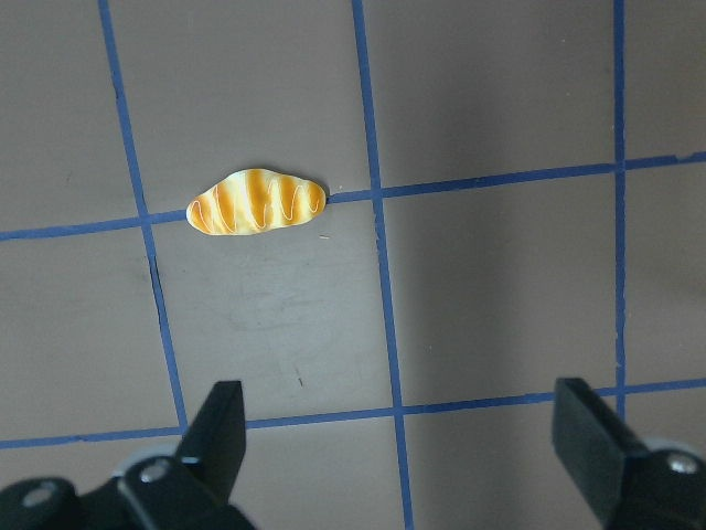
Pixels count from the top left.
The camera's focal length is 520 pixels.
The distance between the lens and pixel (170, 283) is 54.2 centimetres.
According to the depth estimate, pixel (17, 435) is 58.5 centimetres from the camera.
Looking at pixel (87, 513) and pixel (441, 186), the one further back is pixel (441, 186).
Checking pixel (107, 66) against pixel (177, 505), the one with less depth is pixel (177, 505).
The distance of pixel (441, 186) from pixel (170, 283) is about 29.8 centimetres.
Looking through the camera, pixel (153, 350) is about 55.9 centimetres away.
